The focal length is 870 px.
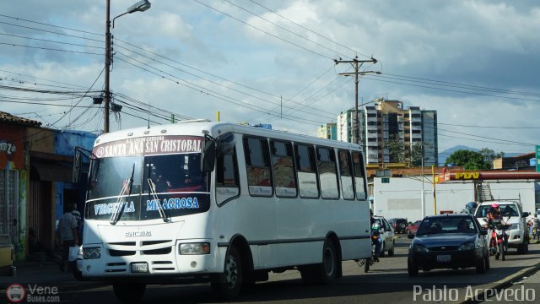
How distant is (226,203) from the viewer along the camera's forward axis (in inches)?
602

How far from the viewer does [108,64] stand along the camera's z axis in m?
31.3

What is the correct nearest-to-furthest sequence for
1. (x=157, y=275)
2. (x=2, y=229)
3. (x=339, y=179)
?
(x=157, y=275)
(x=339, y=179)
(x=2, y=229)

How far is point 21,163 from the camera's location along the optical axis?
95.9ft

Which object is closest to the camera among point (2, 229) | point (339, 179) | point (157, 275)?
point (157, 275)

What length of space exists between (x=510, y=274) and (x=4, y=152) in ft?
54.3

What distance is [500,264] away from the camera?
2569 centimetres

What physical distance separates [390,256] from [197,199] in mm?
21406

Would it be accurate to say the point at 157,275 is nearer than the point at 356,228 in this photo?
Yes

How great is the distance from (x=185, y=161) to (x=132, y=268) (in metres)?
2.04

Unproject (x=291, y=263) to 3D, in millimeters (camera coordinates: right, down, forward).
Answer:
(440, 2269, 17719)

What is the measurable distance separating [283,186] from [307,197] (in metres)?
1.27

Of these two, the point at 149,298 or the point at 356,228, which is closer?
the point at 149,298

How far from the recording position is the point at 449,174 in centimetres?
5872

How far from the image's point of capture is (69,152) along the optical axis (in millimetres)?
33188

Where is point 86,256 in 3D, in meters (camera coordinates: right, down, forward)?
(-3.24, 1.84, 15.31)

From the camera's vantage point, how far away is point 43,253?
1176 inches

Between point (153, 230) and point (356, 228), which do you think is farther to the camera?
point (356, 228)

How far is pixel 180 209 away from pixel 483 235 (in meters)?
10.4

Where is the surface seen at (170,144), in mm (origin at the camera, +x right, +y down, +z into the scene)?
(-1771, -127, 15344)

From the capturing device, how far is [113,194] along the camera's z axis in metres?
15.4

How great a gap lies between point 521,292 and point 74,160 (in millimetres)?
8428

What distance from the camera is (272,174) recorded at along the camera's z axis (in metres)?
17.3
